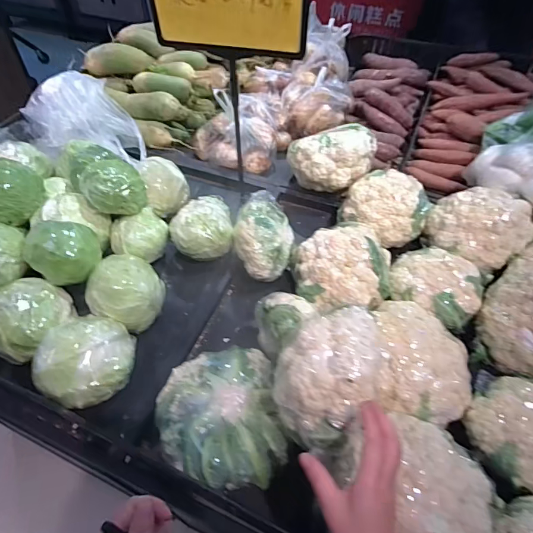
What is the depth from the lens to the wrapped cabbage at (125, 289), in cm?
79.3
